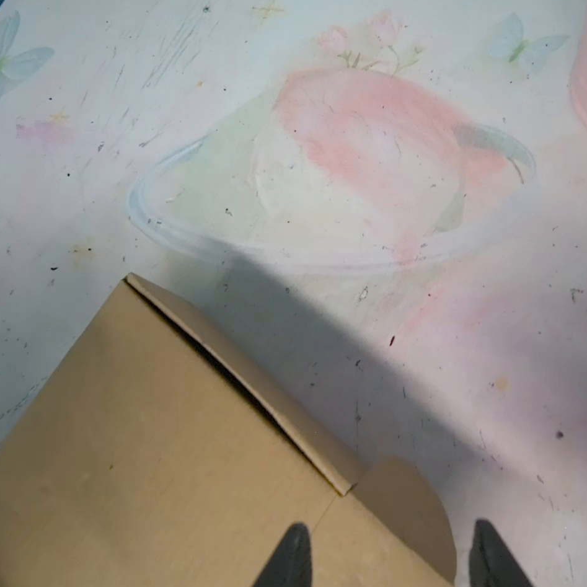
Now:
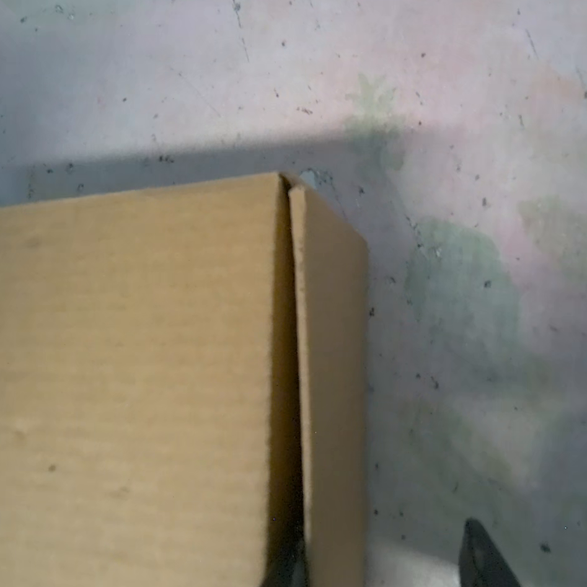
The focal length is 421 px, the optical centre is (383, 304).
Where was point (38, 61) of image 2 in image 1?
hidden
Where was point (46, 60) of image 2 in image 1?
hidden
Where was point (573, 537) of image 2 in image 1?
out of view
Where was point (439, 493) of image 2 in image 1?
out of view
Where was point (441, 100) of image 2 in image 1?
hidden
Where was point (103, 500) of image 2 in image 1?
out of view
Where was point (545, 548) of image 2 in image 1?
out of view
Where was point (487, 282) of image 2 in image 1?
out of view
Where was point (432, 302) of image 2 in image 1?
out of view
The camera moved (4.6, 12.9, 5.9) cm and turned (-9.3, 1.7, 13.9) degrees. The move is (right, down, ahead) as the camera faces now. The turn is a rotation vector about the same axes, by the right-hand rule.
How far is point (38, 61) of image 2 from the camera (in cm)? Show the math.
In image 1: hidden, so can't triangulate
Estimated depth ≈ 18.9 cm
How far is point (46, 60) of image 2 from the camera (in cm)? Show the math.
In image 1: hidden, so can't triangulate
Estimated depth ≈ 18.7 cm
